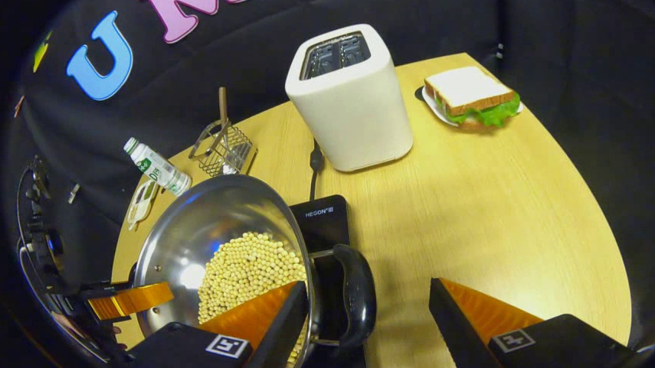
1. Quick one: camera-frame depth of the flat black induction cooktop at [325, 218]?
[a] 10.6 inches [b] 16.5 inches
a
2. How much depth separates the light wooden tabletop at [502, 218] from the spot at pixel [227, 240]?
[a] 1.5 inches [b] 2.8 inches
b
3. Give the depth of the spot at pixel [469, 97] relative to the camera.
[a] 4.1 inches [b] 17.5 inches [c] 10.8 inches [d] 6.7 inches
c
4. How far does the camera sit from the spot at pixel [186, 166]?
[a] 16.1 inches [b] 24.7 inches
b
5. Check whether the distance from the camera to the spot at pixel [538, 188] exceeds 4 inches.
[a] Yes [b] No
a
